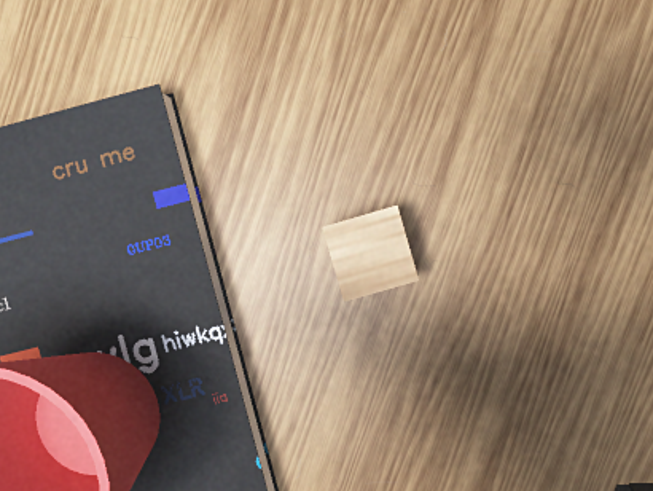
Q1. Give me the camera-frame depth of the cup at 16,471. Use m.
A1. 0.278 metres

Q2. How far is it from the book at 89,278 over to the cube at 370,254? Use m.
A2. 0.118 metres

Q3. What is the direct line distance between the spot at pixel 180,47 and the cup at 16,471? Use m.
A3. 0.188 metres

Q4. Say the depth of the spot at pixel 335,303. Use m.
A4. 0.313 metres

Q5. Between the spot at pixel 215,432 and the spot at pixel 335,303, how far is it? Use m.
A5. 0.075 metres

